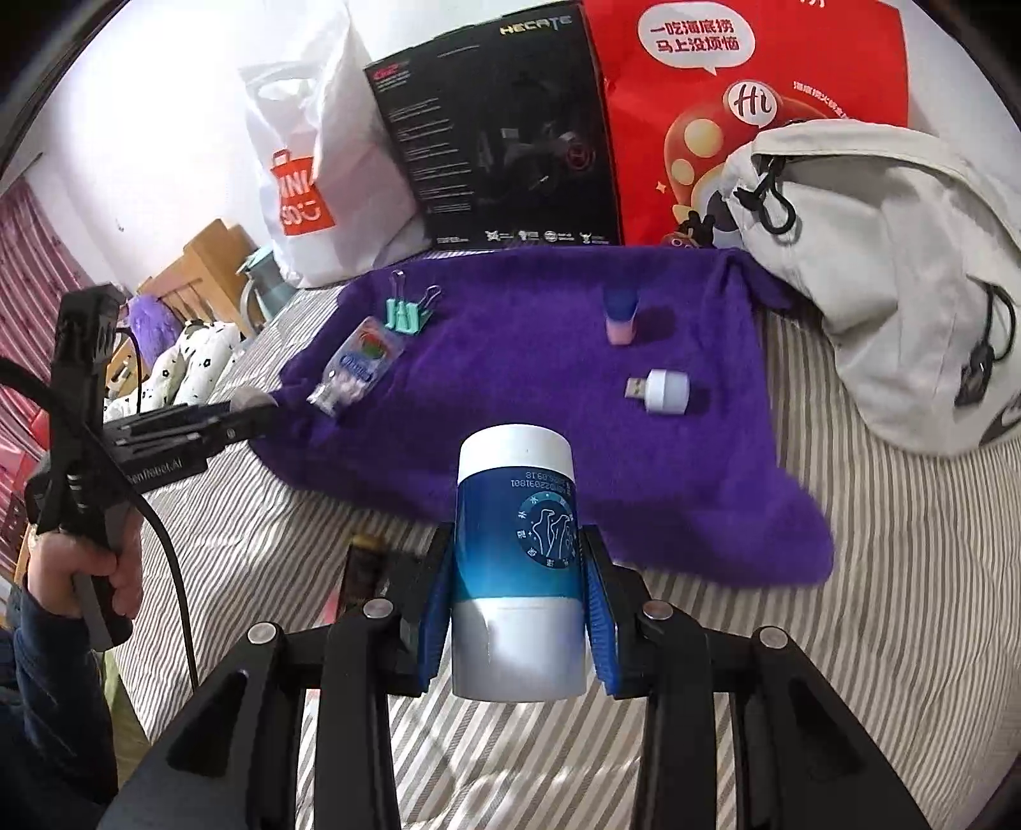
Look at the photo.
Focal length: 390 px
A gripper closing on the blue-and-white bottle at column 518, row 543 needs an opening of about 3.2 cm.
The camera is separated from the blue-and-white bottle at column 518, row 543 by 9.2 cm.
